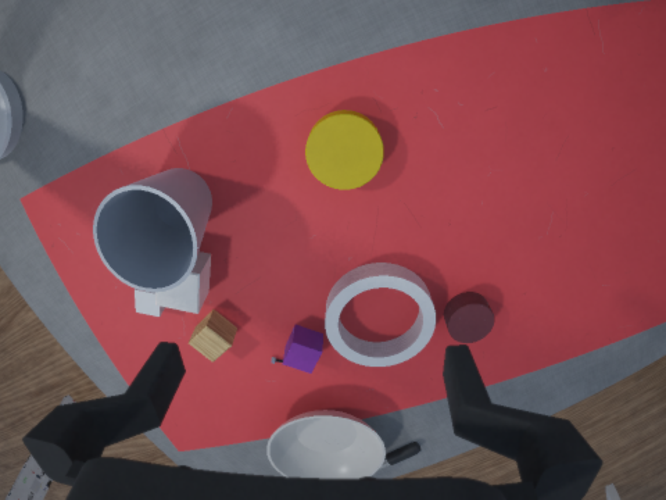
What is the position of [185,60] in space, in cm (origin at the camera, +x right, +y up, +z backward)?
(-11.8, 14.8, -32.2)

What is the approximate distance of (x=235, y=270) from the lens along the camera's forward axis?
15.76 inches

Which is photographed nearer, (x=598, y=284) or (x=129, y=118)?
(x=129, y=118)

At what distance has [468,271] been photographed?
397 mm

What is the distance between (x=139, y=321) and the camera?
16.85 inches

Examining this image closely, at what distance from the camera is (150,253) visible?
13.47 inches

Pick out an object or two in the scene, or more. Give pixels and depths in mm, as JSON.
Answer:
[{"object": "cylinder", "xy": [344, 150], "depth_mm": 329}, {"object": "block", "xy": [189, 289], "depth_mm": 364}, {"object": "cube", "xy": [147, 303], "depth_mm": 389}, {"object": "cup", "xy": [153, 229], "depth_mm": 361}]

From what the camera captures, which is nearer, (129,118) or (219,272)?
(129,118)

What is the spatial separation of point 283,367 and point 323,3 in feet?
1.11

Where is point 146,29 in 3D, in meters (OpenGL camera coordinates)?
(-0.150, 0.174, -0.310)

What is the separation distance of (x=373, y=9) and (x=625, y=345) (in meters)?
0.44

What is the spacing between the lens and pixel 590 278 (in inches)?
15.72

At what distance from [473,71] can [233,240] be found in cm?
24.4

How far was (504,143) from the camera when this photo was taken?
1.134 ft

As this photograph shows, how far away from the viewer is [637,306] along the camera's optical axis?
16.30 inches

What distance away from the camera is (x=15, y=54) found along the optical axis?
1.025 feet

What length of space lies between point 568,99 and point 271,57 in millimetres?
243
